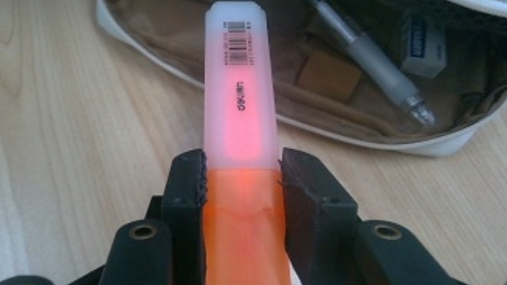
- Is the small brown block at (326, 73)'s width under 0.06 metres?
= Yep.
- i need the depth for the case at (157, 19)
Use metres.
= 0.196
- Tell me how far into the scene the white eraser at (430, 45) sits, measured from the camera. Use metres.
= 0.172
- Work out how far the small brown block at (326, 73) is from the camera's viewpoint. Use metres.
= 0.168
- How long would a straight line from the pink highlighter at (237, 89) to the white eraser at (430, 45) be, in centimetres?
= 12.9
